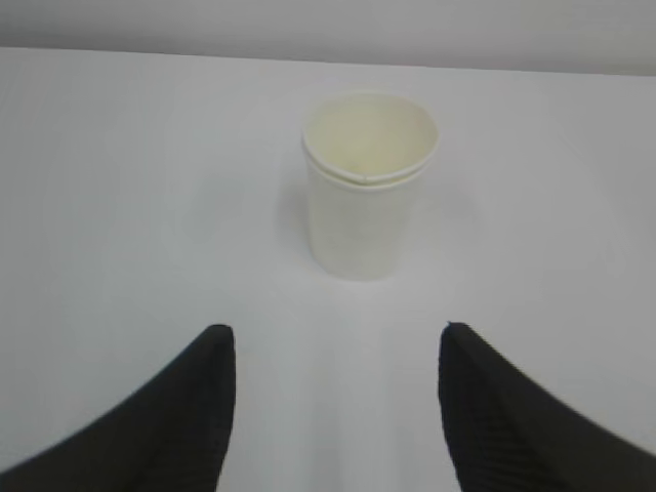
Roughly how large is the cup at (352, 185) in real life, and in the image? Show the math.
Actual size ≈ 10.2 cm
Edges: (325, 268), (384, 94)
Apparent size = √((384 - 325)² + (268 - 94)²) = 184 px
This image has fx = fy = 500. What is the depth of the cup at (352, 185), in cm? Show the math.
Depth = focal length · actual size / apparent size = 500 · 10.2 / 184 = 27.7 cm
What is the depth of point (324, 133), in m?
0.265
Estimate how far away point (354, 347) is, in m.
0.259
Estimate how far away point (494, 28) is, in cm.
47.6
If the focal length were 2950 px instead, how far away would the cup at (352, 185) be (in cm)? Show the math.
Depth = focal length · actual size / apparent size = 2950 · 10.2 / 184 = 163.5 cm
